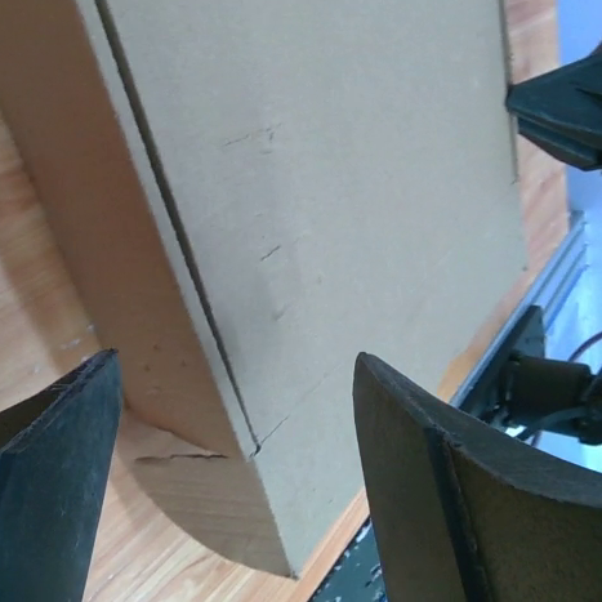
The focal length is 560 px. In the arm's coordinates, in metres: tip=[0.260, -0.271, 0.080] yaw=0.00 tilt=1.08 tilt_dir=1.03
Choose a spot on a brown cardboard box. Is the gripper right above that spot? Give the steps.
Brown cardboard box: pixel (263, 130)
Where the gripper would land: (184, 354)
Error right in the image ≈ 0.022 m
Error up in the image ≈ 0.068 m
Image right, in the arm's axes = (cos(yaw), sin(yaw)) = (cos(0.00), sin(0.00)) = (1.000, 0.000)
Image up, in the arm's axes = (-sin(yaw), cos(yaw)) = (0.000, 1.000)
Move = error right × image right + error up × image up = 0.022 × (1.000, 0.000) + 0.068 × (0.000, 1.000) = (0.022, 0.068) m
New position = tip + move = (0.260, -0.271) + (0.022, 0.068) = (0.282, -0.203) m
Distance to move = √(0.022² + 0.068²) = 0.071 m
Lined up (within 0.02 m)? 0.071 ≥ 0.02, so no
